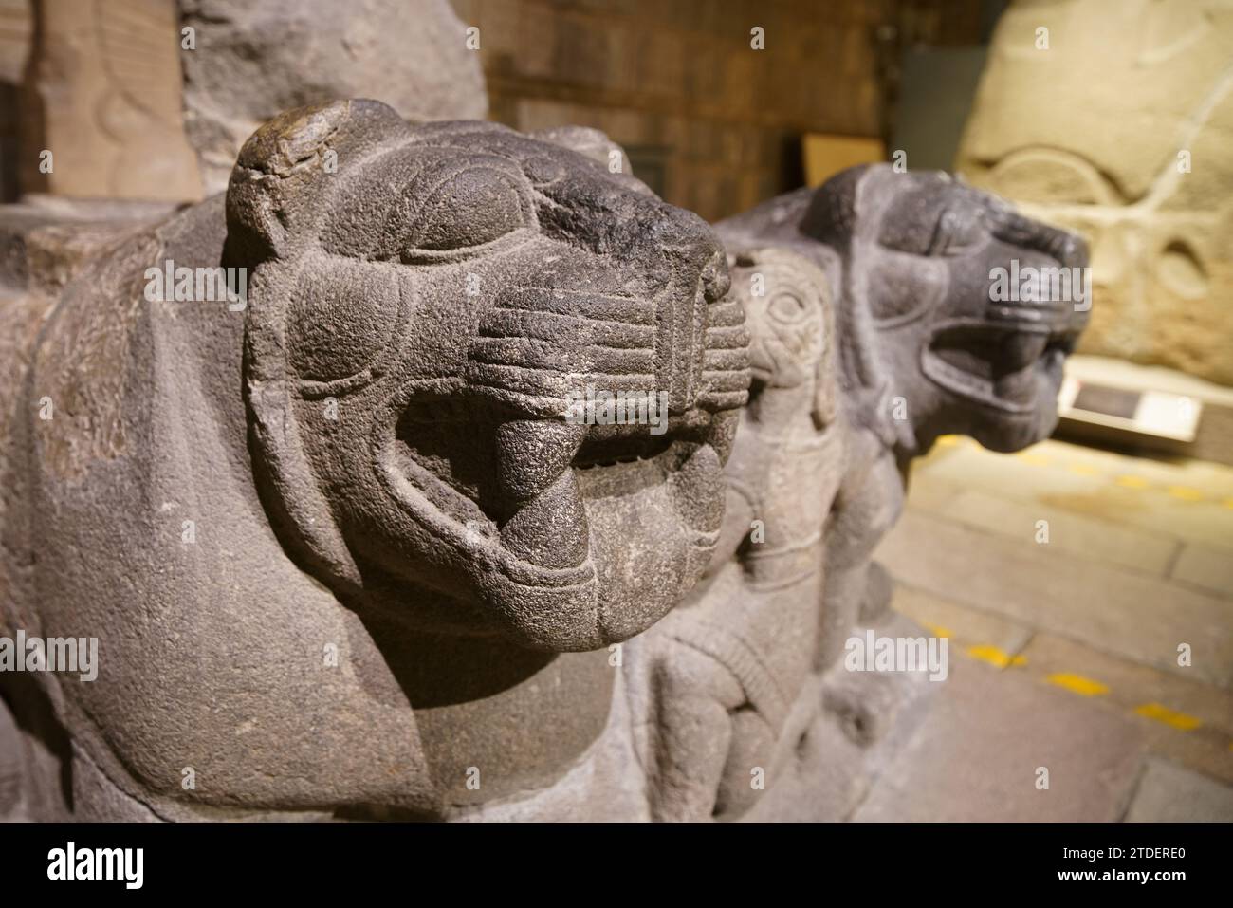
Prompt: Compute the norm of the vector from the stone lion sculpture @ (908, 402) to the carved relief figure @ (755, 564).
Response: 0.30 metres

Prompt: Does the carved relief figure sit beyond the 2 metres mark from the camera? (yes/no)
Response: no

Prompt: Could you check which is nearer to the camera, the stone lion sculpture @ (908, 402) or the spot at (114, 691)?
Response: the spot at (114, 691)

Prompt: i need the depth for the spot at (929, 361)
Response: 1.37 metres

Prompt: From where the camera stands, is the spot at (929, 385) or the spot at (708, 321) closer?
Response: the spot at (708, 321)

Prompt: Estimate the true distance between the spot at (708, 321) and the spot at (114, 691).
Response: 0.49 metres

